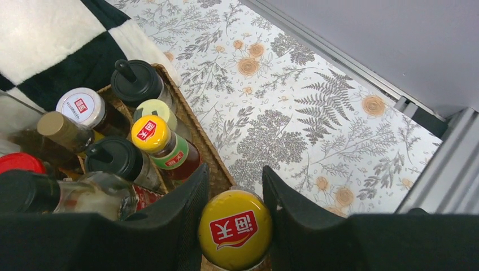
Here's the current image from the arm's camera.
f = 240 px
Ignore everything else; how wide is the yellow bottle cap located at (150, 130)? A rough figure will do. Reply in plain English.

Maybe 3 centimetres.

Estimate depth: the red cap located at (18, 160). A rough figure will do. Reply in plain English.

26 centimetres.

